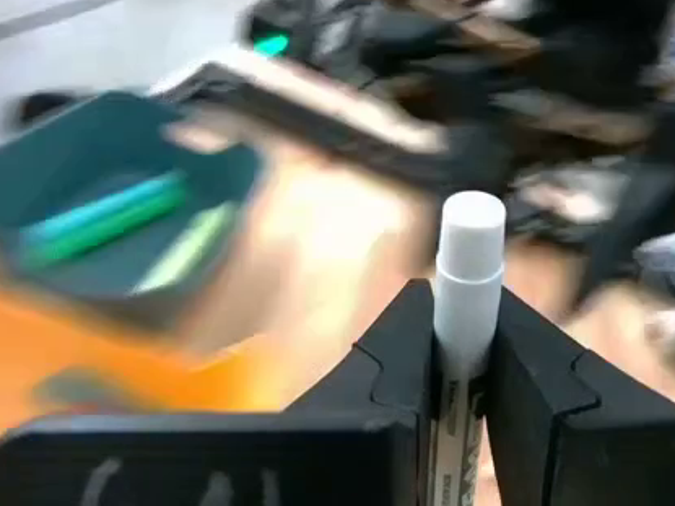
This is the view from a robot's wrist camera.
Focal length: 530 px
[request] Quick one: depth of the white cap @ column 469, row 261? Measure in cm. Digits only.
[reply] 7.4
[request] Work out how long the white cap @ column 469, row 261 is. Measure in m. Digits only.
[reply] 0.013
